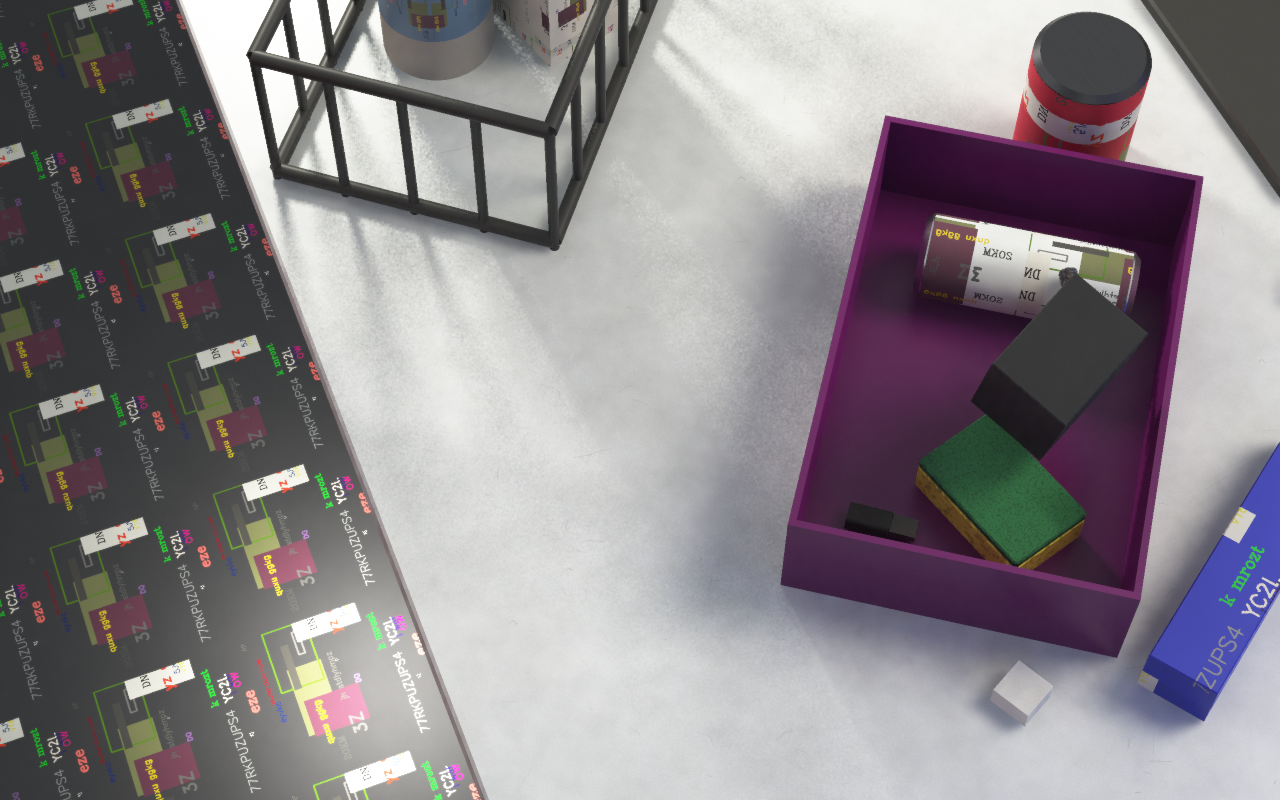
* **the sponge at (999, 496) depth value:** 1.42 m.
* **nearer of the block at (1021, 693) and the spot at pixel (238, 768):** The block at (1021, 693).
* **farther one between the spot at pixel (300, 674) and the box at (1057, 366):** The spot at pixel (300, 674).
* **distance the box at (1057, 366) to the block at (1021, 693):** 0.19 m.
* **Euclidean distance the spot at pixel (238, 768) to the plug at (880, 522):** 1.02 m.
